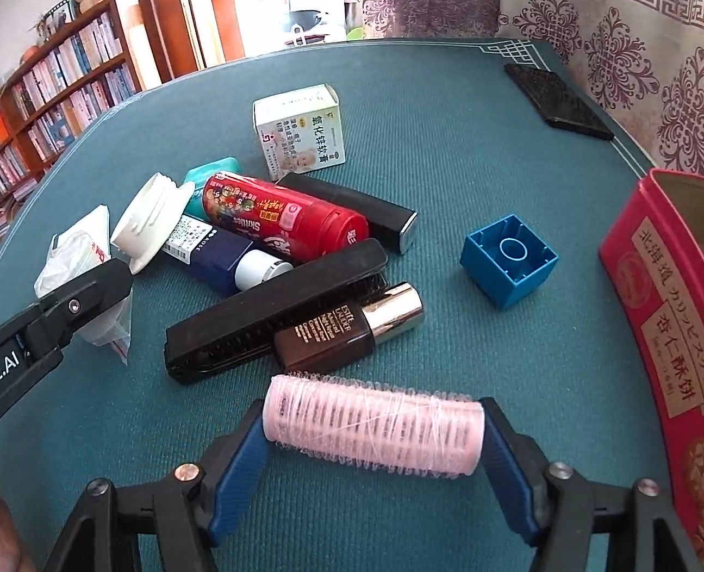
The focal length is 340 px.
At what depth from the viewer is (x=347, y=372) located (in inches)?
5.15

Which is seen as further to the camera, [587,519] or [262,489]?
[262,489]

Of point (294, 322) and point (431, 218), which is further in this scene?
point (431, 218)

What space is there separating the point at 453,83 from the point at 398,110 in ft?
0.32

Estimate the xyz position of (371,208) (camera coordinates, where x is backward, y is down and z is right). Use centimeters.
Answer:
(-15.6, -3.7, 0.9)

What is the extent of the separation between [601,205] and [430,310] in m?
0.15

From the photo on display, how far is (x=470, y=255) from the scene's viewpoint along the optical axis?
0.14 m

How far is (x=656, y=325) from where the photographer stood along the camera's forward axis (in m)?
0.10

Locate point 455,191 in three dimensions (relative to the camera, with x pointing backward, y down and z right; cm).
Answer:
(-18.8, -5.7, 6.1)

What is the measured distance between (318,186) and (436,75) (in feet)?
0.82

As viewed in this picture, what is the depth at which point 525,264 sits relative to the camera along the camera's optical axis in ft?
0.45

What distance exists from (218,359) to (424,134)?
0.682 ft

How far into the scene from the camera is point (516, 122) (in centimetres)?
24.1

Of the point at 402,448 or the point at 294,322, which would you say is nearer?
the point at 402,448

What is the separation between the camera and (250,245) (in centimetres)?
14.9

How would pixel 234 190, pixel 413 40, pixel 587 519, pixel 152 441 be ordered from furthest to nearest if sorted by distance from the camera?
1. pixel 413 40
2. pixel 234 190
3. pixel 152 441
4. pixel 587 519

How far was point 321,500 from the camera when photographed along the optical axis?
0.10 meters

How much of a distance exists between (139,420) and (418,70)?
400 millimetres

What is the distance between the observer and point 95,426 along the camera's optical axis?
123 mm

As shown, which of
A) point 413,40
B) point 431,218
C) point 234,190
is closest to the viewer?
point 234,190

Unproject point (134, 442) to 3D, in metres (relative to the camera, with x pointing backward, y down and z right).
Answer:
(-0.118, 0.069, -0.102)

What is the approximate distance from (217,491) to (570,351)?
145 millimetres

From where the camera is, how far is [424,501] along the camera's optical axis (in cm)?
9.8
